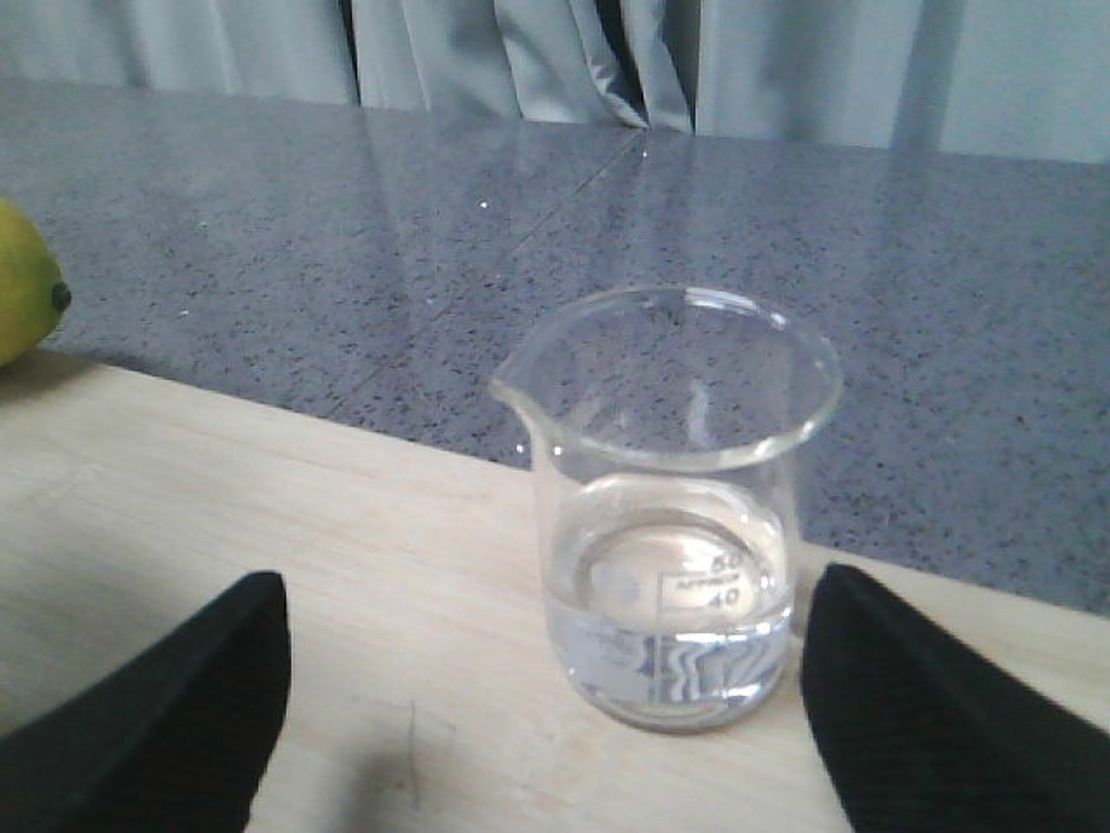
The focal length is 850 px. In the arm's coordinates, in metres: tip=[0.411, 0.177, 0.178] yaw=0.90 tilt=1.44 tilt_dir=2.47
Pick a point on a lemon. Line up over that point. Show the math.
Lemon: pixel (32, 287)
Spot straight below the gripper: (584, 793)
Offset right in the image ≈ -0.143 m
Offset up in the image ≈ 0.137 m
Image right, in the arm's axes = (cos(yaw), sin(yaw)) = (cos(0.90), sin(0.90)) = (0.622, 0.783)
Image up, in the arm's axes = (-sin(yaw), cos(yaw)) = (-0.783, 0.622)
Move = offset right × image right + offset up × image up = -0.143 × (0.622, 0.783) + 0.137 × (-0.783, 0.622) = (-0.196, -0.027) m
New position = tip + move = (0.411, 0.177) + (-0.196, -0.027) = (0.215, 0.150) m
Distance to move = √((-0.196)² + (-0.027)²) = 0.198 m
Lined up already (within 0.02 m)? 0.198 ≥ 0.02, so no
